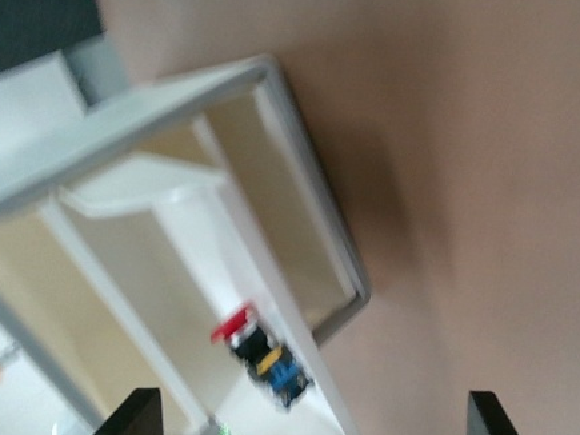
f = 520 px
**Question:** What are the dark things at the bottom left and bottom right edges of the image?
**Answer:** Gripper fingertips

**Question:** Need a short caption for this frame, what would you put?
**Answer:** Wrist view of a pale open container, tilted and blurry

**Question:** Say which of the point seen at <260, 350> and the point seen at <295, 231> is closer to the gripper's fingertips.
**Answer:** point seen at <260, 350>

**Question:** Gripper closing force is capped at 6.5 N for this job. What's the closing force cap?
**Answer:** 6.5 N

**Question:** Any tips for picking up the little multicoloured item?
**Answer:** Grip it gently across its narrow sides and keep the fingers clear of the white wall next to it.

